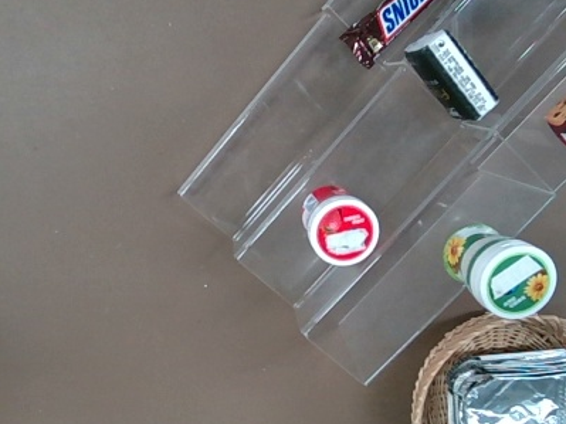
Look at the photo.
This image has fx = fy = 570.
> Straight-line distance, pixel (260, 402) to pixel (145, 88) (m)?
around 0.366 m
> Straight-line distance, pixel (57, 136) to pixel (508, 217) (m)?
around 0.437 m
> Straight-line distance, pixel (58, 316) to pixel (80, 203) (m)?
around 0.130 m
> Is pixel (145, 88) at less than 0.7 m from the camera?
yes
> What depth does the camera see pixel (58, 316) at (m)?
around 0.598 m
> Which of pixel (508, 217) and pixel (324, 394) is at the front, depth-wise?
pixel (508, 217)
